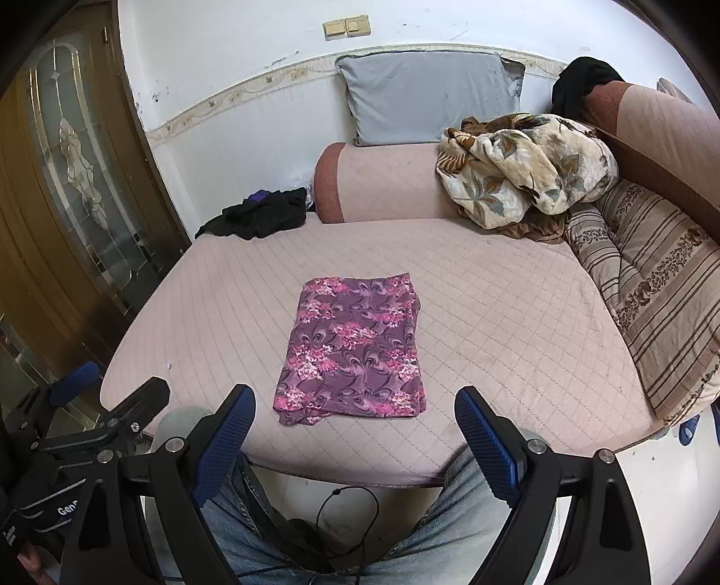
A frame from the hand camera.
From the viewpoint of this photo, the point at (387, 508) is 590 millimeters away.
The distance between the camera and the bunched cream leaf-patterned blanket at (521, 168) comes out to 547 millimeters.
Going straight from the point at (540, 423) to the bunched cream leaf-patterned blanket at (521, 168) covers 587 millimeters.
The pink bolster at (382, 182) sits 811 millimeters from the camera.
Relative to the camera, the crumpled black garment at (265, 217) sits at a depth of 841 millimeters.
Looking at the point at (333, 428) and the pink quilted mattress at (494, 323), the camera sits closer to the point at (333, 428).
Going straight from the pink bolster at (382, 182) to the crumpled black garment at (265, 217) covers 392 millimeters.
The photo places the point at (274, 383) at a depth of 467 millimeters.
